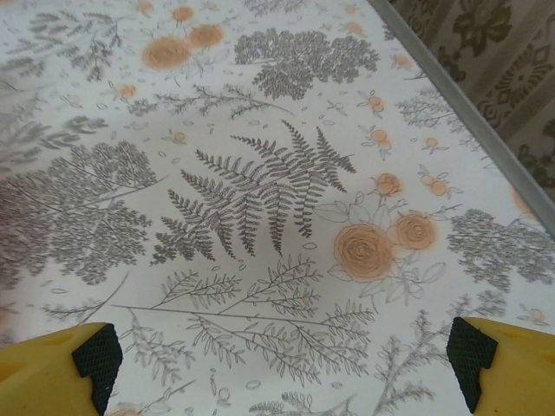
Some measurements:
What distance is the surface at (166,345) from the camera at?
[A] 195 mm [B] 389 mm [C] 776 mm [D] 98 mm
A
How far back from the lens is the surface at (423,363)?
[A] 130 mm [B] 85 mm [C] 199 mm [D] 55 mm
C
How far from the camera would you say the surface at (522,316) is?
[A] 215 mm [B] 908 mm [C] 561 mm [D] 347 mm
A
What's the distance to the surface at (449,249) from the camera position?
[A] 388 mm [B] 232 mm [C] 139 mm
B
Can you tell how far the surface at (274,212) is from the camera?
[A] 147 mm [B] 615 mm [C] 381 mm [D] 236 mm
D
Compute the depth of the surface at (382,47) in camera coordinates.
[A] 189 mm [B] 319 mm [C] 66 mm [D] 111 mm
B
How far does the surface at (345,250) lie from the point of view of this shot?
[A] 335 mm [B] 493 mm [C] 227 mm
C
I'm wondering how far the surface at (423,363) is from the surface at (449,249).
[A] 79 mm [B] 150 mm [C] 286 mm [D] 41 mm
A
